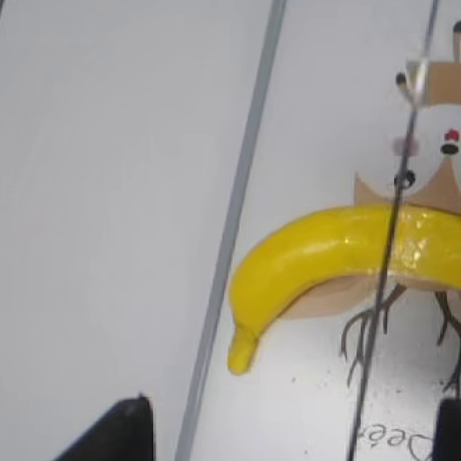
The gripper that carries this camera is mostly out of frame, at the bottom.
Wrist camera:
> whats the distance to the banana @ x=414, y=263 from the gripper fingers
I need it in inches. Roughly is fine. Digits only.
8
